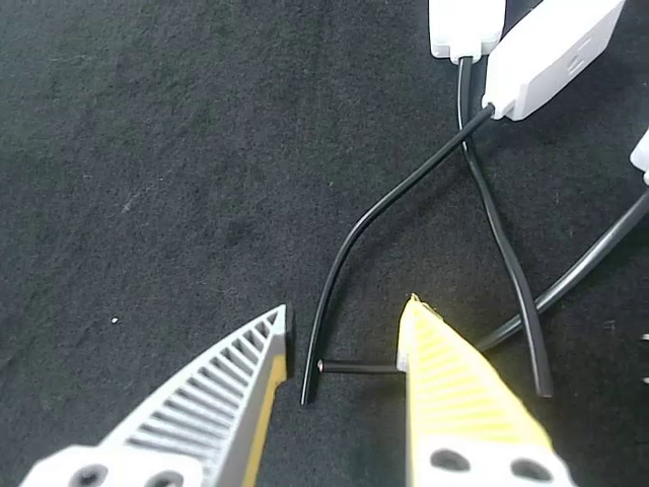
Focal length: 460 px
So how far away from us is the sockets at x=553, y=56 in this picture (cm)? 15.8 cm
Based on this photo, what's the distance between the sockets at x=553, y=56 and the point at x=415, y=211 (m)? 0.070 m
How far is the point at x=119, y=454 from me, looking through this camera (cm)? 7.6 cm
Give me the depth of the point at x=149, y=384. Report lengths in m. 0.175 m
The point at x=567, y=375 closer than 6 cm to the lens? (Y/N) N
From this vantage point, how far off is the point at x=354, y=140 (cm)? 19.2 cm
